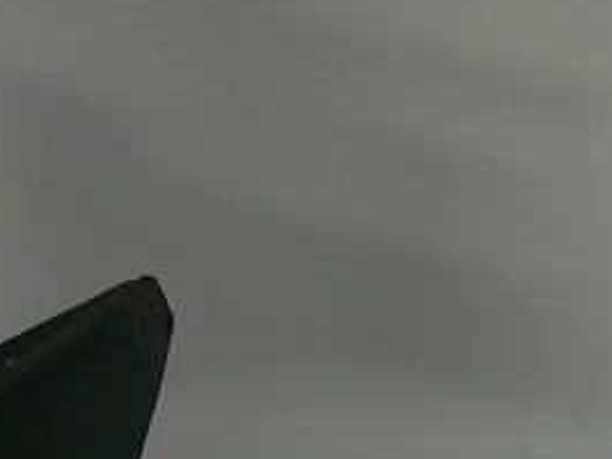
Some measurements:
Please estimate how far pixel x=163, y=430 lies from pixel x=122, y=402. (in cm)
Close to 13.8 cm.
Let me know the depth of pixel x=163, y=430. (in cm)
27.5 cm from the camera.
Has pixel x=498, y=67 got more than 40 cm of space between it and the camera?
Nope
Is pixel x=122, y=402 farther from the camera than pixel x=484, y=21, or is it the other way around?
The more distant is pixel x=484, y=21.
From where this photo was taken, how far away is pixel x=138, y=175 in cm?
I'd estimate 26.4 cm.
